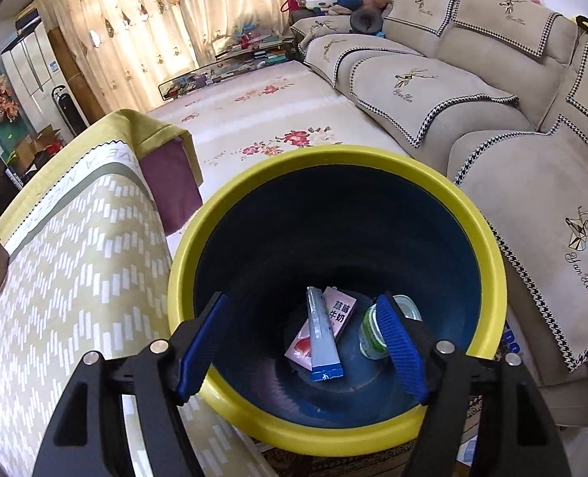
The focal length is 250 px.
Give me the range from the camera to the point at 322,156. [cm] Answer in a sentence. The estimated depth of the point at 322,156 from the camera is 21.7 centimeters.
In the actual world, the point at 261,313 is how far from the point at 111,143 (cm)? Answer in a sentence. The actual distance between the point at 261,313 and the point at 111,143 is close to 26.1 centimeters.
Looking from the camera, how much further away is the point at 222,140 than the point at 111,143 (cm)? Answer in a sentence. In this image, the point at 222,140 is behind the point at 111,143 by roughly 95.9 centimeters.
Estimate the extra distance from the camera to the point at 294,67 compared with the point at 218,197. [cm] Answer in a sentence. Taking the point at 218,197 as the reference, the point at 294,67 is farther away by 151.8 centimeters.
the depth at the point at 261,313 (cm)? Answer in a sentence. The depth of the point at 261,313 is 26.0 centimeters.
Guess how far the point at 408,293 is from the lens. [cm] Answer in a sentence. The photo places the point at 408,293 at a depth of 24.4 centimeters.
What distance is there between the point at 322,156 and the point at 218,197 (cm)? Answer in a sentence. The point at 322,156 and the point at 218,197 sit about 9.8 centimeters from each other.
